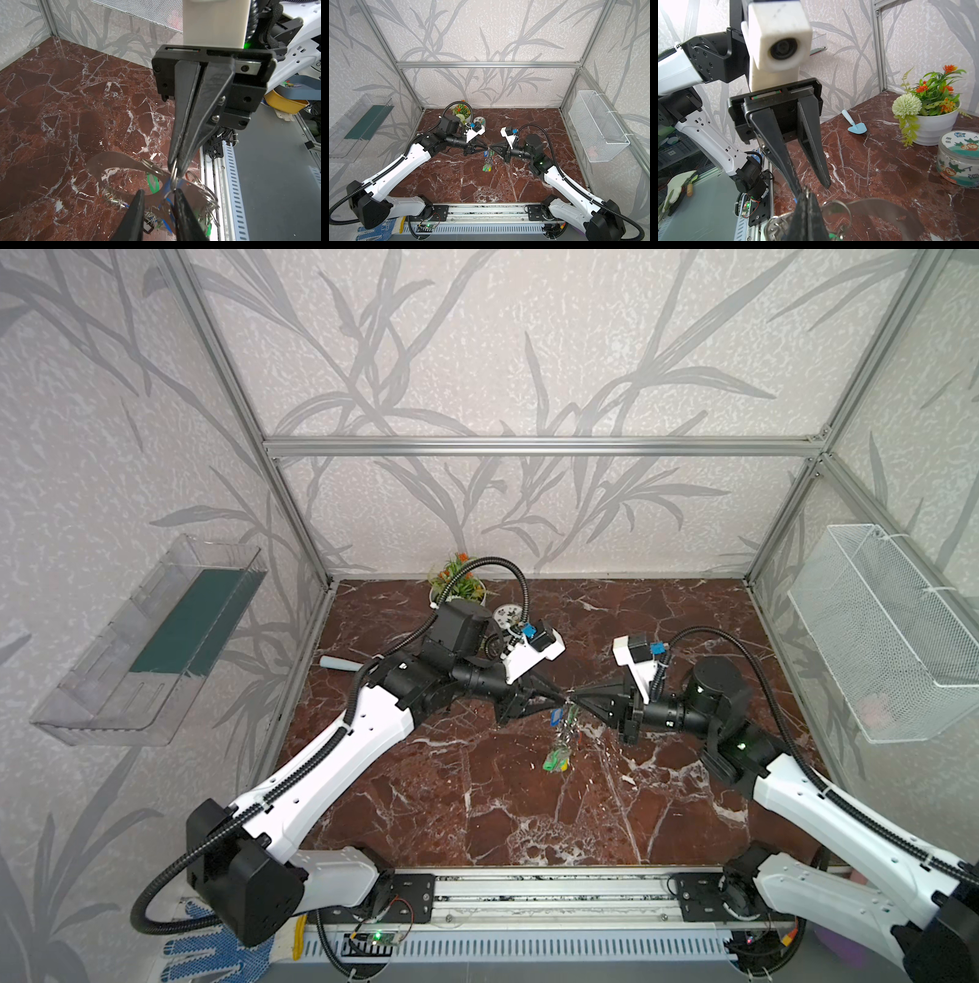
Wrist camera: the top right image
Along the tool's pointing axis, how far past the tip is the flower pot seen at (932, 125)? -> Around 0.248 meters to go.
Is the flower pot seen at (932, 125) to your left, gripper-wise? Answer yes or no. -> no
